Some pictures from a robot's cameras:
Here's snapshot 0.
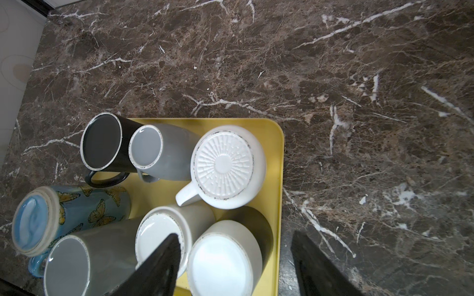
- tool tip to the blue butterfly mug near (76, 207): 26.7 cm.
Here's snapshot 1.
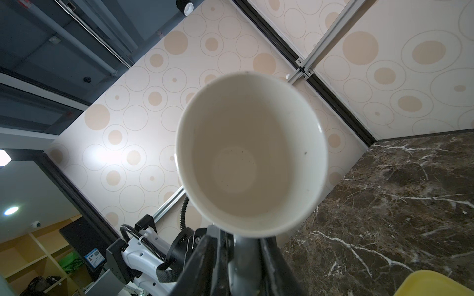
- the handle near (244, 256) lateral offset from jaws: 0.5 cm right.
